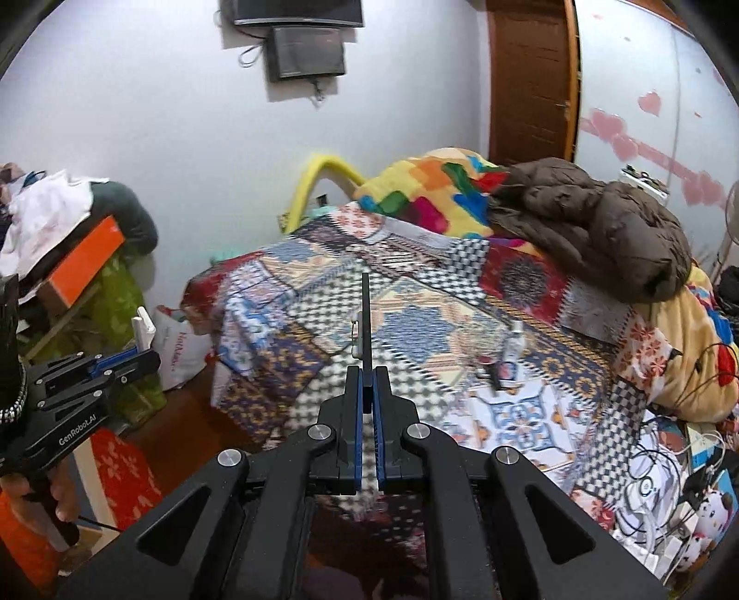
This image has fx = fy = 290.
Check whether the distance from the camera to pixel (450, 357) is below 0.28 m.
no
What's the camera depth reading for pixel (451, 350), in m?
0.4 m
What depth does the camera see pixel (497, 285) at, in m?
0.6 m
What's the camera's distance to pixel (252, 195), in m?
1.2 m
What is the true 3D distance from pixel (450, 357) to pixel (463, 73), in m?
2.6 m
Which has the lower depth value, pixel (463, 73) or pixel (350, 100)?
pixel (350, 100)
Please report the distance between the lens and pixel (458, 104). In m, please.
1.9 m
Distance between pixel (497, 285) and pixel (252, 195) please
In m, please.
1.1 m
